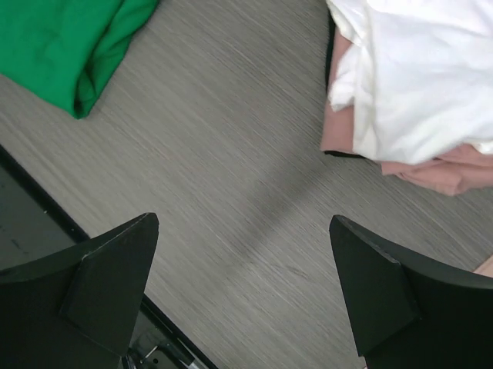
Is the white cloth located at x=414, y=74 positioned less than 90 mm from the arm's fingertips? No
